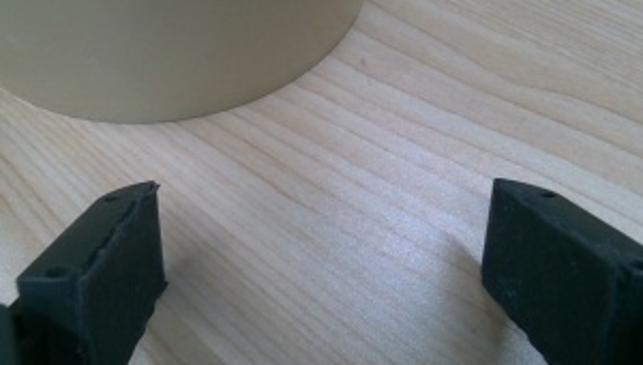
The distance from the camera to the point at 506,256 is 8 cm.
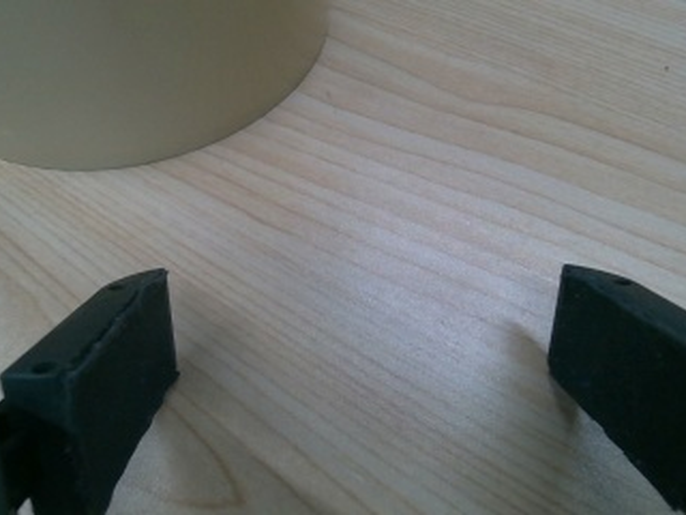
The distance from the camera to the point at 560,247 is 12 cm.
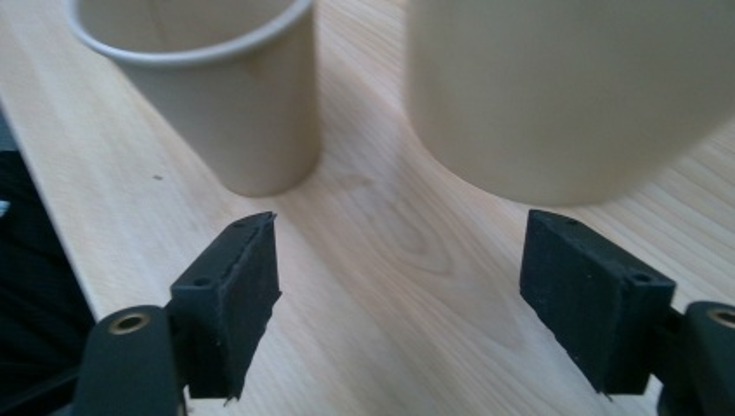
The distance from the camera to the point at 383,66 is 21 cm.
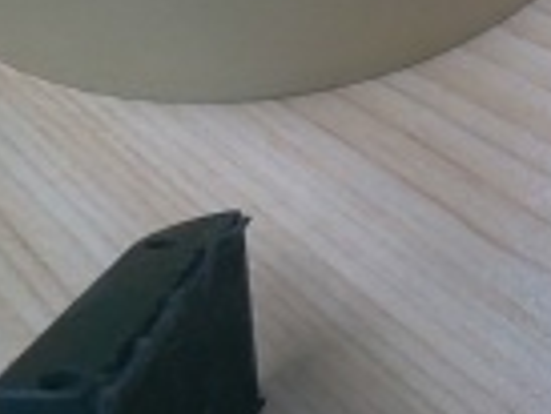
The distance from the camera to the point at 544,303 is 10 cm.
